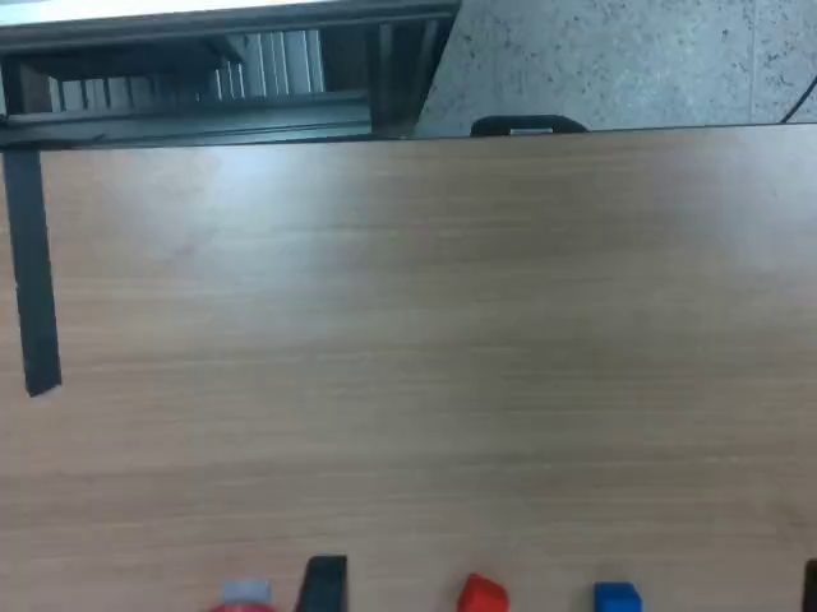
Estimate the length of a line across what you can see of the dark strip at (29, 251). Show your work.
True size ≈ 15.6 cm
Edge pixels: (20, 149), (43, 392)
Apparent size = √((43 − 20)² + (392 − 149)²) = 244 px
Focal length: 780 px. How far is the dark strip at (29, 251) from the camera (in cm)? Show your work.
Depth = focal length × true size ÷ apparent size = 780 × 15.6 ÷ 244 = 49.9 cm
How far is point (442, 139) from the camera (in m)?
0.507
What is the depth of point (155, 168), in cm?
50.2
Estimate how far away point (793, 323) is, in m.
0.528
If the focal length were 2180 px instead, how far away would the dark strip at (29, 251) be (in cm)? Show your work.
Depth = focal length × true size ÷ apparent size = 2180 × 15.6 ÷ 244 = 139.4 cm
